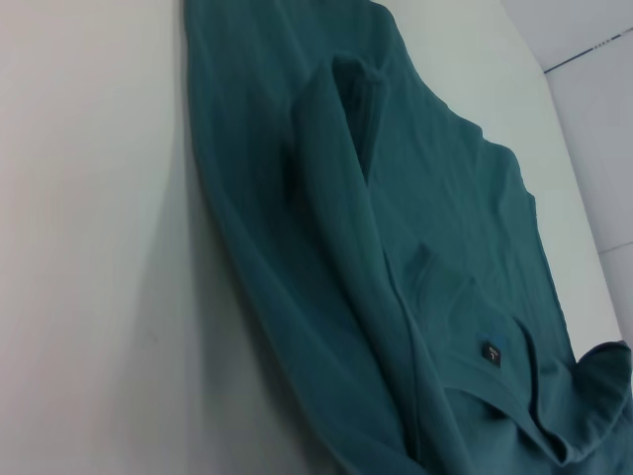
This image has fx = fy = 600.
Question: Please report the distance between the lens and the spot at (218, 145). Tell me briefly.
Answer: Maybe 0.26 m.

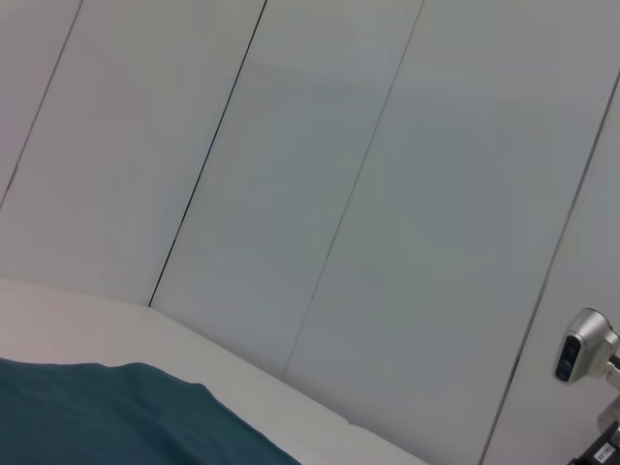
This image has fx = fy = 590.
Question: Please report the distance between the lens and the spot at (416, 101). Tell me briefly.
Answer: Maybe 1.11 m.

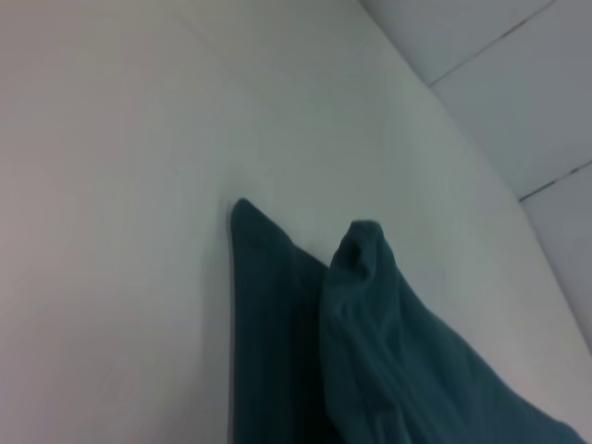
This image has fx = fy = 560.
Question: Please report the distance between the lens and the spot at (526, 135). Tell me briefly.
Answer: Maybe 1.13 m.

